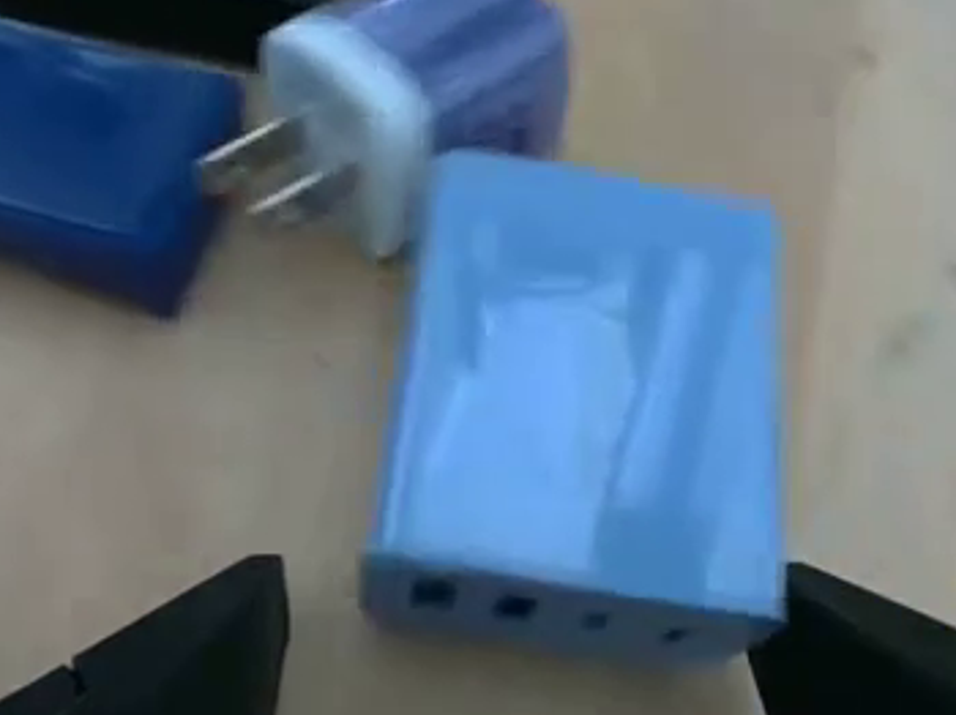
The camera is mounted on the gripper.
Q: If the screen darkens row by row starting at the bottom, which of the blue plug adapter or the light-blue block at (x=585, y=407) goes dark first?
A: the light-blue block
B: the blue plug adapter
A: A
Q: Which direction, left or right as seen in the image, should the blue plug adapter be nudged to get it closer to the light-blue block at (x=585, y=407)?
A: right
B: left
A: A
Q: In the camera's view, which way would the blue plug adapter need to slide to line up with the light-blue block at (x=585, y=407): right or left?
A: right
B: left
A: A
